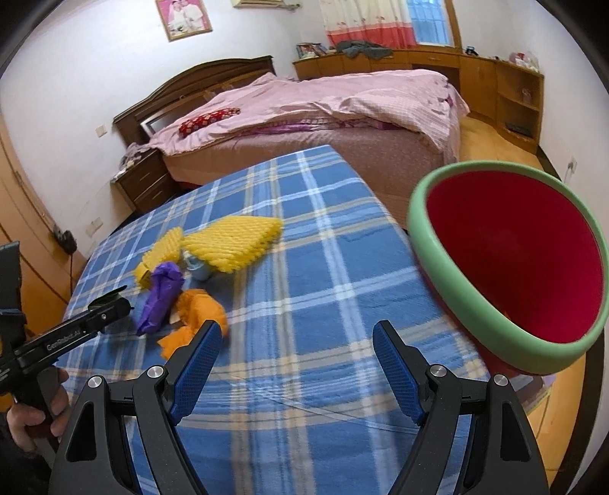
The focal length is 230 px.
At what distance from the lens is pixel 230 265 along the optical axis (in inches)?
7.23

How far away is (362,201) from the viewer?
9.28 inches

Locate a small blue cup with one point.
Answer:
(198, 267)

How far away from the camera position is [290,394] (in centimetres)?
12.9

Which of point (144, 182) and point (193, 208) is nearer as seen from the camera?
point (193, 208)

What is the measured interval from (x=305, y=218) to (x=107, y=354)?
277 mm

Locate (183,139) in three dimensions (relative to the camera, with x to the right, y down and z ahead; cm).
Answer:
(-81.3, -84.8, 135.0)

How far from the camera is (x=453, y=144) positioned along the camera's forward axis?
0.552m

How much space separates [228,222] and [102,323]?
16.6cm

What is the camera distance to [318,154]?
0.351 meters

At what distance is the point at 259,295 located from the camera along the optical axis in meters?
0.188

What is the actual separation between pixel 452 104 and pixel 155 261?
4.552 ft

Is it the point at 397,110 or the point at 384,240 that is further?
the point at 397,110

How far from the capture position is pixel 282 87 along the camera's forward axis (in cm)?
180.2

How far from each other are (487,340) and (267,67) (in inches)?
129.69

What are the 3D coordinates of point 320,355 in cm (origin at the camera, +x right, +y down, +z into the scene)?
(1.4, 6.1, 14.2)

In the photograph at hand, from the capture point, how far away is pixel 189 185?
1573 mm

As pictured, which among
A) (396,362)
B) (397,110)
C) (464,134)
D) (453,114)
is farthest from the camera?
(464,134)
